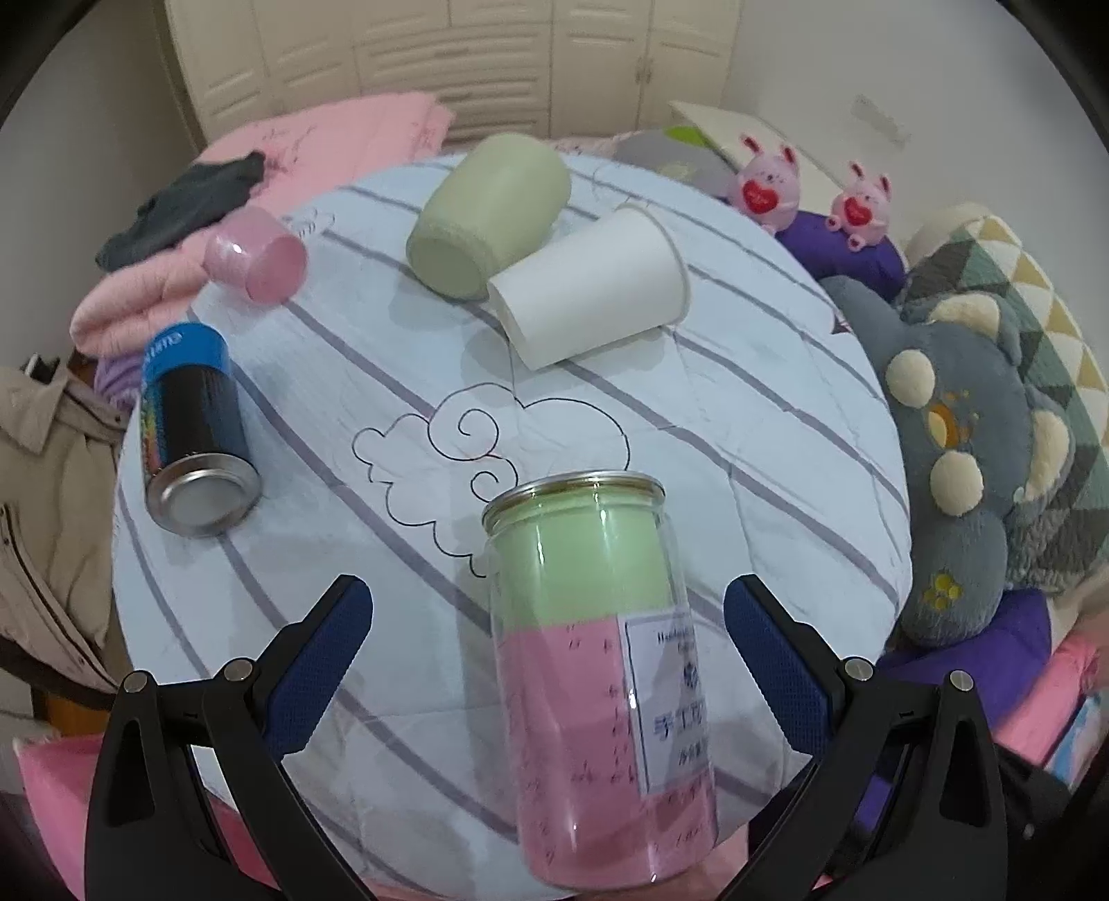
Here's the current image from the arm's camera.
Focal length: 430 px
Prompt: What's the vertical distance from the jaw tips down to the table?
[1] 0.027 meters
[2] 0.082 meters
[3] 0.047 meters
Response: [3]

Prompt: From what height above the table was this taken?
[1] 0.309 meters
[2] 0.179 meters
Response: [2]

